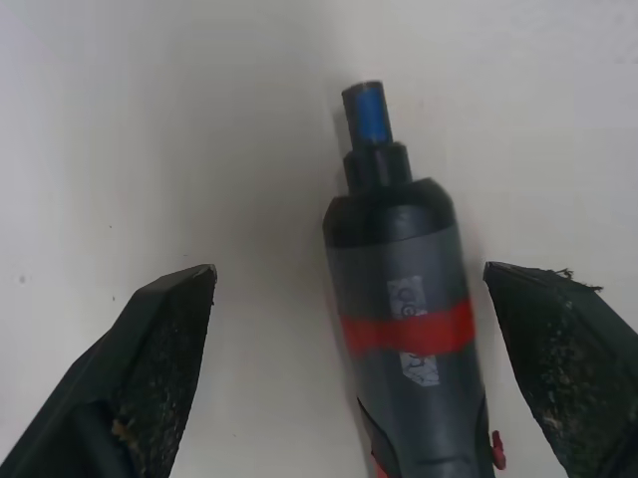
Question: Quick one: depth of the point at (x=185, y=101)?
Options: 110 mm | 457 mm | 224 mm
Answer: 110 mm

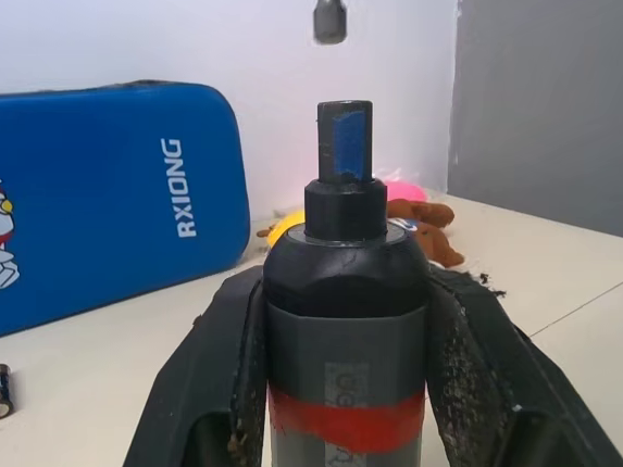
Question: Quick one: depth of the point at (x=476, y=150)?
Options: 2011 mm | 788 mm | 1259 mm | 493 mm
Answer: 788 mm

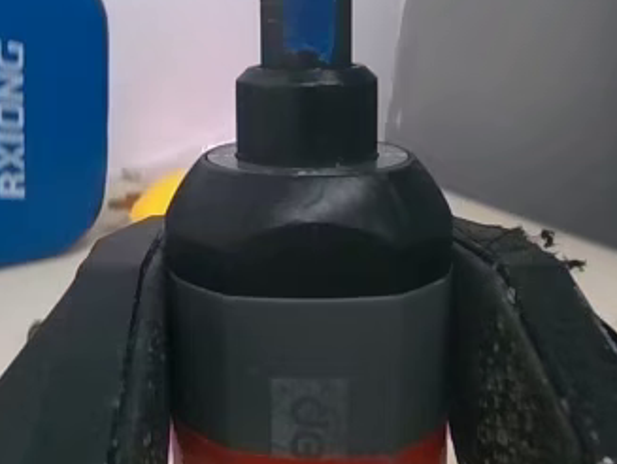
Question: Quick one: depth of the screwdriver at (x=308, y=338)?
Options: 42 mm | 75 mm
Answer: 75 mm

